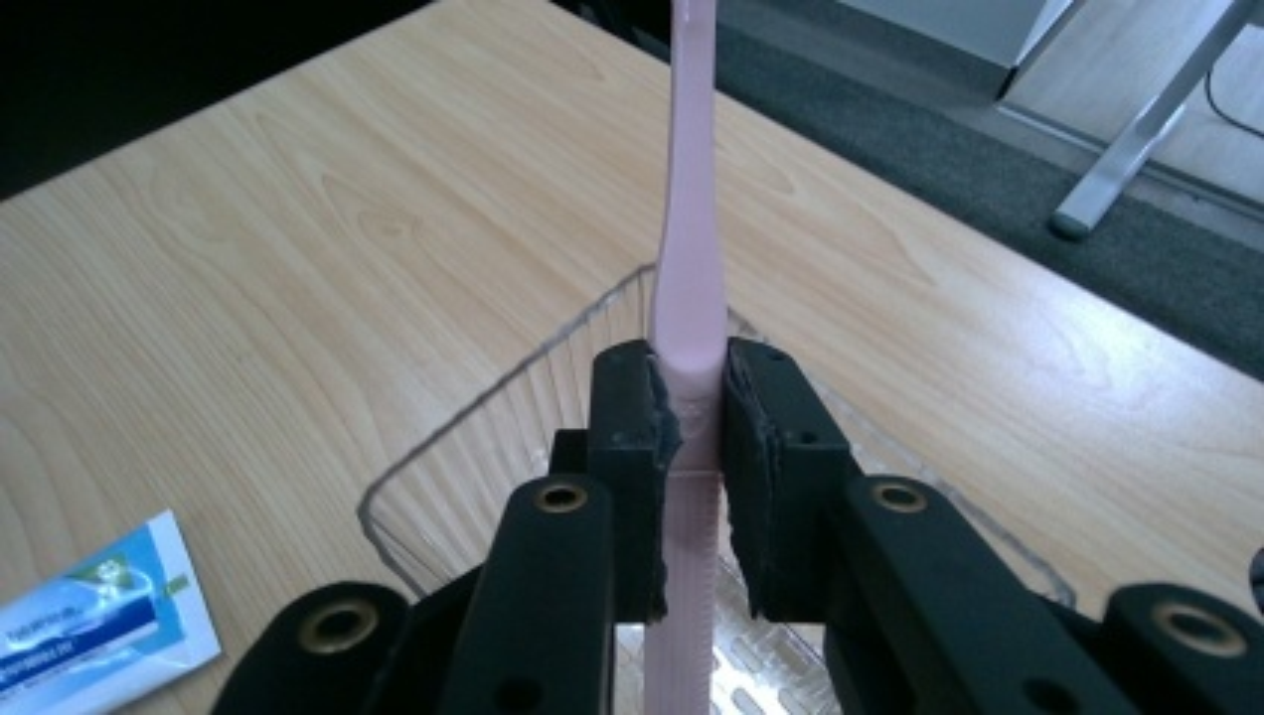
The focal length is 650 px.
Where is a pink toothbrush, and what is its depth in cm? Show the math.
Pixel: (690, 308)
Endpoints: (656, 357), (722, 358)
Span in pixels = sqrt((722 - 656)^2 + (358 - 357)^2) = 66 px
Real span: about 1.0 cm
Depth = focal length * real span / span in pixels = 650 * 1.0 / 66 = 9.8 cm
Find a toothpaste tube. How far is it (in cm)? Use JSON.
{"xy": [108, 633], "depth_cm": 20.6}
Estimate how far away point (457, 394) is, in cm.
27.0
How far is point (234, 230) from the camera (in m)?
0.323
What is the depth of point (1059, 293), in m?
0.301
